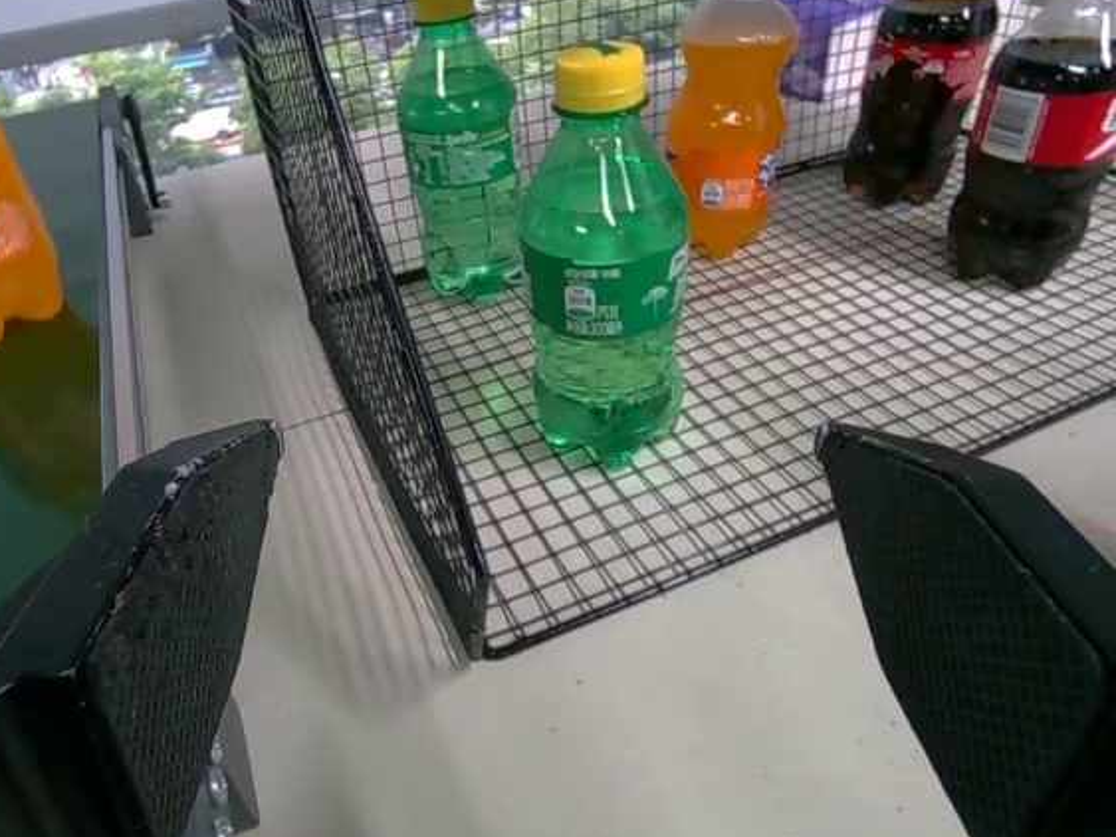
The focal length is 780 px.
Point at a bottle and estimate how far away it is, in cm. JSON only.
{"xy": [603, 211], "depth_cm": 26.1}
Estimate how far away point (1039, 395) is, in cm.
32.7
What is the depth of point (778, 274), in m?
0.427
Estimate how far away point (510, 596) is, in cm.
27.2
